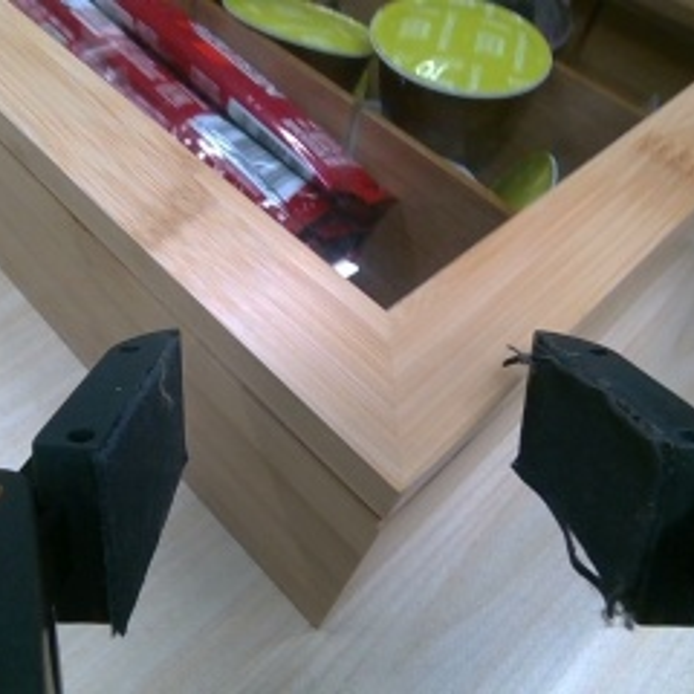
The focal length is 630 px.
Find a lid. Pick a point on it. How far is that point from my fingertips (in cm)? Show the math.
Where the fingertips would meet: at (360, 383), depth ≈ 11.2 cm
Lid: at (464, 47), depth ≈ 17.7 cm
Ahead = object depth - fingertip depth = 17.7 - 11.2 = 6.5 cm
Right of the fingertips ≈ 3.6 cm
Down from the fingertips ≈ -9.1 cm
Straight-line distance = √(ahead² + right² + down²) = √(6.5² + 3.6² + (-9.1)²) = 11.7 cm
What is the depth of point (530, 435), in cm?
9.4
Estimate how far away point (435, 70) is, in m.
0.170
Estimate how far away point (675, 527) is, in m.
0.070
